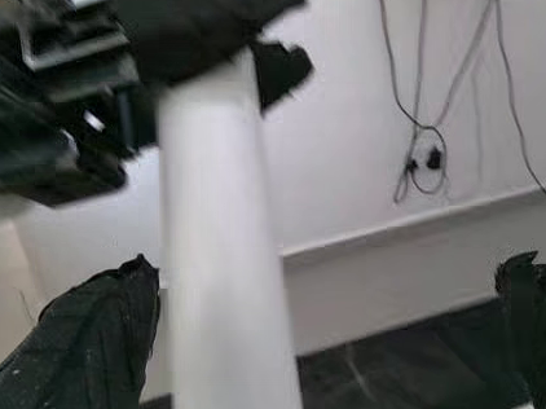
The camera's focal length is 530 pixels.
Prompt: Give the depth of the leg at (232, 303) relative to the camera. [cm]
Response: 14.1 centimetres

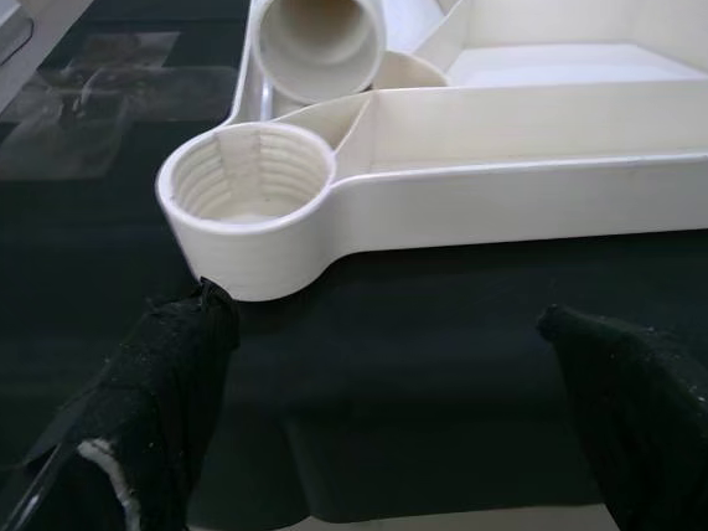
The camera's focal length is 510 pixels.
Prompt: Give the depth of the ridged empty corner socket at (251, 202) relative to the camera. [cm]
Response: 21.4 centimetres

